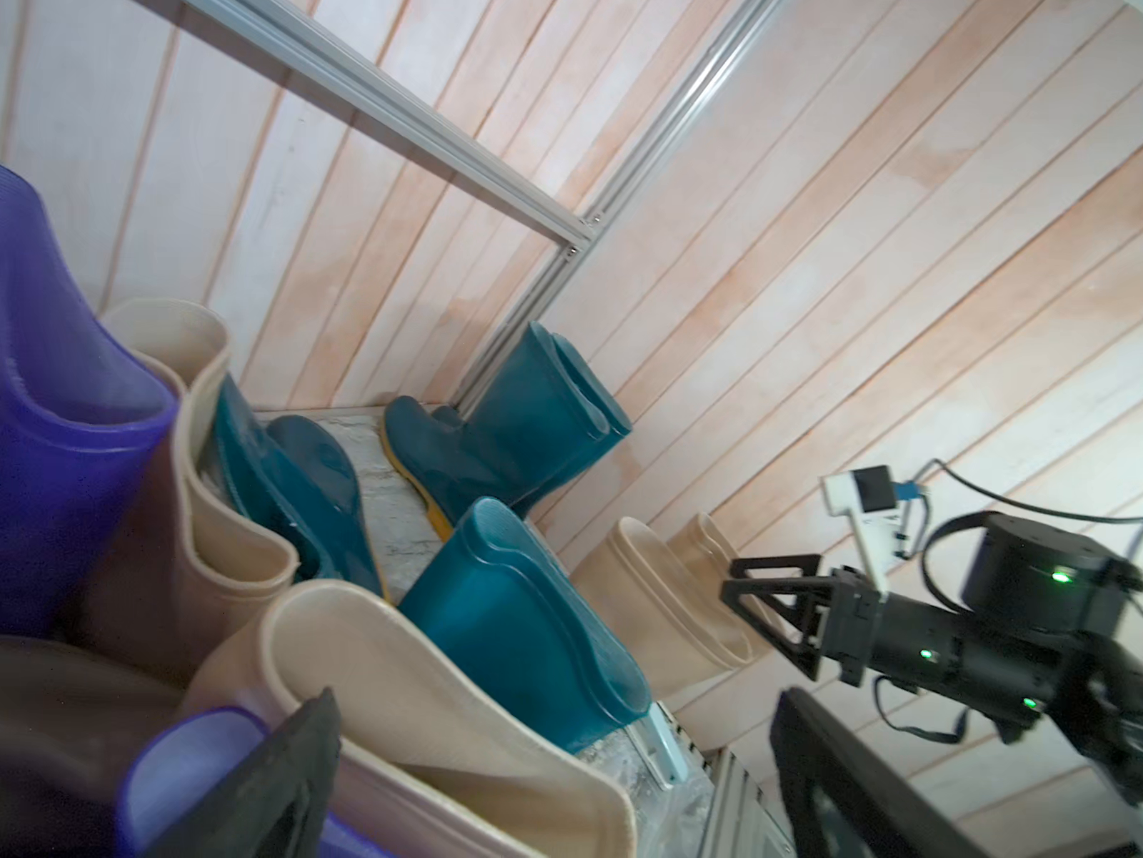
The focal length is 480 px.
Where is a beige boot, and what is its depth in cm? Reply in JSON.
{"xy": [418, 719], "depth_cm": 17.4}
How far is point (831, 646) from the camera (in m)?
0.329
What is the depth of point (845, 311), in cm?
65.1
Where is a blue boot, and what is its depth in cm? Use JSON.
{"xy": [547, 421], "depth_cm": 56.1}
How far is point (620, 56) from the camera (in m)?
0.579
